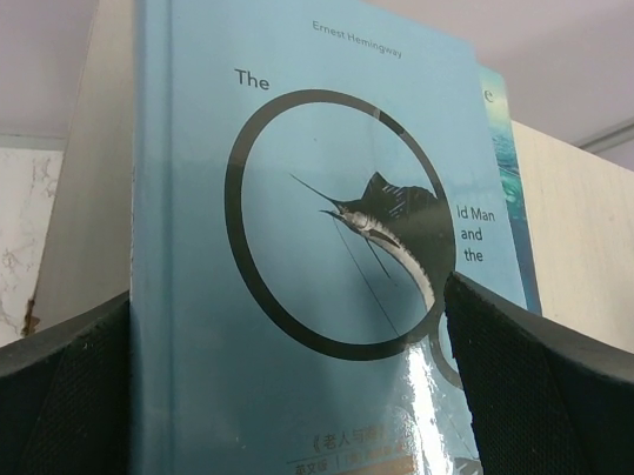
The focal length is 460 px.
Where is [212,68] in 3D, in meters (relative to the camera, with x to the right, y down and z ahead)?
(-0.032, -0.051, 0.137)

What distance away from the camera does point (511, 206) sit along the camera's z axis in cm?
21.5

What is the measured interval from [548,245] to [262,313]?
0.780 ft

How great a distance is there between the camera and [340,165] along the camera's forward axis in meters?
0.155

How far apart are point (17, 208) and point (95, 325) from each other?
16.91 inches

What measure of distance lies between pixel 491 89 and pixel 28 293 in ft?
1.446

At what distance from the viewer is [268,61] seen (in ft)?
0.492

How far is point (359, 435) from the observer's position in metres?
0.130

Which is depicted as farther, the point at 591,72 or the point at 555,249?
the point at 591,72

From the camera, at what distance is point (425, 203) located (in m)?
0.174

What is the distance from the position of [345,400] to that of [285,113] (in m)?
0.089

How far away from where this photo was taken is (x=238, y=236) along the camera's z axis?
12.7 cm

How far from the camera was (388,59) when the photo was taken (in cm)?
18.4

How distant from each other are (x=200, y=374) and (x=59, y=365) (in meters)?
0.032

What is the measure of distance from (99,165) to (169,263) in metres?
0.075

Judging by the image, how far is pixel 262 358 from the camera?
12.1 centimetres

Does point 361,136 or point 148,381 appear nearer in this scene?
point 148,381

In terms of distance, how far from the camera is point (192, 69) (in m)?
0.133

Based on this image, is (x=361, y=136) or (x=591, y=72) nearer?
(x=361, y=136)

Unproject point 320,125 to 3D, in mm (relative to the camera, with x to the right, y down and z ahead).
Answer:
(1, -38, 155)

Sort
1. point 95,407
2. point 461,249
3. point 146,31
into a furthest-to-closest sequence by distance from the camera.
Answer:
point 461,249
point 146,31
point 95,407

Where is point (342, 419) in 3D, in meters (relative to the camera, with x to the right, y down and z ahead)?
(0.007, 0.050, 0.128)

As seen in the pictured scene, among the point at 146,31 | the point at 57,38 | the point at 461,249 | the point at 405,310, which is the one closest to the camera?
the point at 146,31
